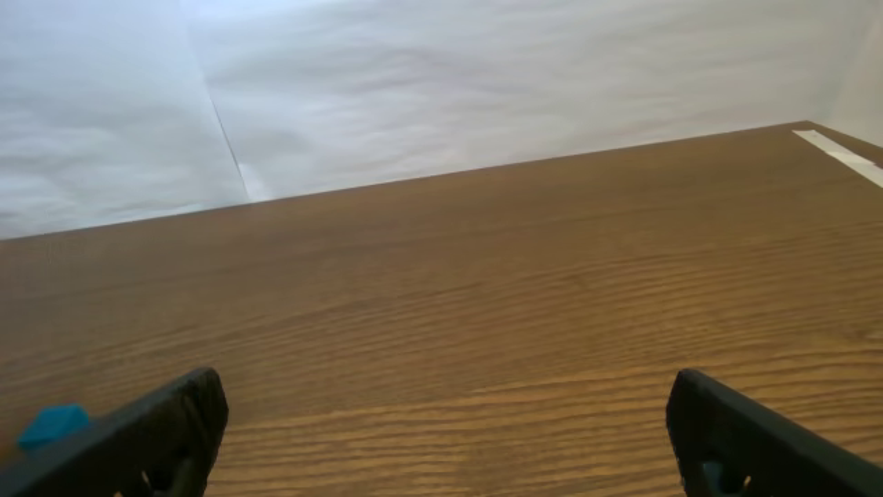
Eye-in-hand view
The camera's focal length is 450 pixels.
The blue cube at pixel (51, 424) lies at roughly 302 mm from the camera.
The left/right gap between the gripper fingers and the blue cube at pixel (51, 424) measures 264 mm left.
In the eye-in-hand camera, the up/down gap between the gripper's aim and the blue cube at pixel (51, 424) is 171 mm down.
